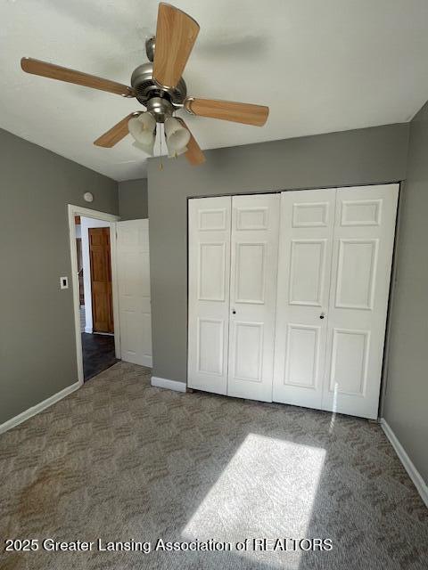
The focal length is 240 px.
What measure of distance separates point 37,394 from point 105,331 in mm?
2390

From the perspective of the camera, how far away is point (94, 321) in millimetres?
4688

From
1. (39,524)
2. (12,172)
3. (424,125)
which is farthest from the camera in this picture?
(12,172)

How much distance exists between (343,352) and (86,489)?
215 centimetres

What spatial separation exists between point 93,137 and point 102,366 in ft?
8.74

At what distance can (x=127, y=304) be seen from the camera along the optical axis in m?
3.28

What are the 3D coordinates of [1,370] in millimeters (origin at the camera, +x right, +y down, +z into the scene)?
(-1737, 695, 1985)

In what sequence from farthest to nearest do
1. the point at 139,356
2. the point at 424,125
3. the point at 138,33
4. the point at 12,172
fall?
the point at 139,356
the point at 12,172
the point at 424,125
the point at 138,33

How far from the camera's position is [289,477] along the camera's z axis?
162cm

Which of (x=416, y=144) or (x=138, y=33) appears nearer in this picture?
(x=138, y=33)

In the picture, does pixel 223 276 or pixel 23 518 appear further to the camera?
pixel 223 276

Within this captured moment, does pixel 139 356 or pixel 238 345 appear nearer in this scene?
pixel 238 345

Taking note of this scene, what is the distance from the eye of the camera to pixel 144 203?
3.19 m

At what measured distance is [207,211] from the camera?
7.82ft

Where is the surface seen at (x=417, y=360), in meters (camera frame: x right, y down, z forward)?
(1.37, 0.51, 1.64)

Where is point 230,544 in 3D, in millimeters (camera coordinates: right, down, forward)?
(84, 1325, 1239)

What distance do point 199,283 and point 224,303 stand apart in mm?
324

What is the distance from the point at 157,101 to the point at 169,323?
1.97 metres

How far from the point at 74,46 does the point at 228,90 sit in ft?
2.72

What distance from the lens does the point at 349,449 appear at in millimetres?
1854

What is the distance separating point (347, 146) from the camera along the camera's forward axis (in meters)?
1.97

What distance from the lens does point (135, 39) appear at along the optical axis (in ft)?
3.76

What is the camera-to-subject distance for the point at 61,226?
2484 millimetres
